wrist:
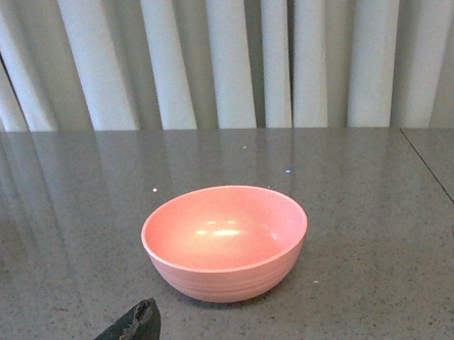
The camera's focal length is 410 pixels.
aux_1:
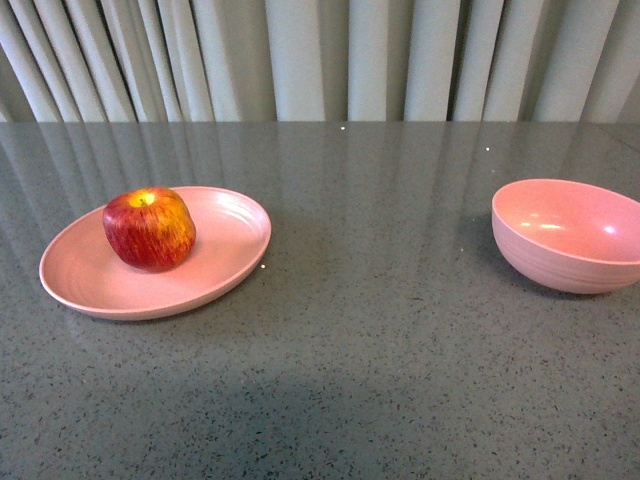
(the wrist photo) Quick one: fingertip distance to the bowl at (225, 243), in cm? 29.3
